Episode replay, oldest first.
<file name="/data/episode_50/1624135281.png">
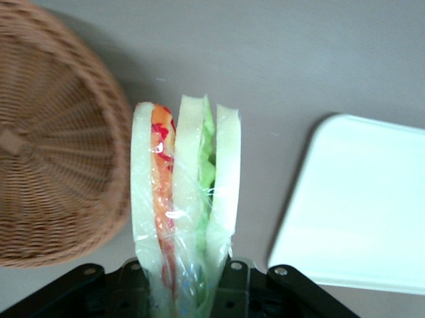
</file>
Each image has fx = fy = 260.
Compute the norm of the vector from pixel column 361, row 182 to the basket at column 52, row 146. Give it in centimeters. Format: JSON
{"value_cm": 38.8}
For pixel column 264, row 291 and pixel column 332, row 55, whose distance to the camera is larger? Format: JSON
{"value": "pixel column 332, row 55"}
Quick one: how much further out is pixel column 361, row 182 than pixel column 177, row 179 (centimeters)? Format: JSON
{"value_cm": 22.5}
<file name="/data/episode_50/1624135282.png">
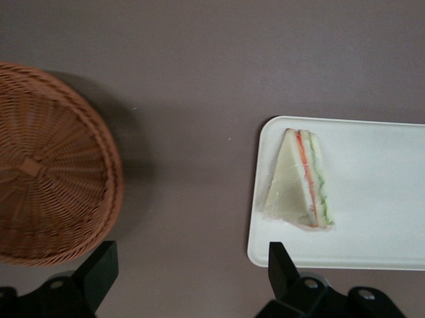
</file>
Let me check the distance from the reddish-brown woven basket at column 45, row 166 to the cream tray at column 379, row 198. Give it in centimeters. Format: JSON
{"value_cm": 53.4}
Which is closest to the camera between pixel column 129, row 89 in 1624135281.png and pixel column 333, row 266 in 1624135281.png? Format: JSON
{"value": "pixel column 129, row 89 in 1624135281.png"}
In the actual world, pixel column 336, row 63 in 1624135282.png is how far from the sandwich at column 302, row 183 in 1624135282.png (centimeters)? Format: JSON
{"value_cm": 18.5}
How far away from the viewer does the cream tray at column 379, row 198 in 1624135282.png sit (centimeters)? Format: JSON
{"value_cm": 43.2}
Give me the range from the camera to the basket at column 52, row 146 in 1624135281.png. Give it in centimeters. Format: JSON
{"value_cm": 28.7}
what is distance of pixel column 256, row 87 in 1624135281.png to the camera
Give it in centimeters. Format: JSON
{"value_cm": 29.4}
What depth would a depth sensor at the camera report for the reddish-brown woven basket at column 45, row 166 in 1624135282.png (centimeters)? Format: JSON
{"value_cm": 38.1}
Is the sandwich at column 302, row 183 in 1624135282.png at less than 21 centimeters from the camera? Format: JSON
{"value": false}
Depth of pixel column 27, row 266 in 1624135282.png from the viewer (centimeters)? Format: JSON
{"value_cm": 38.5}
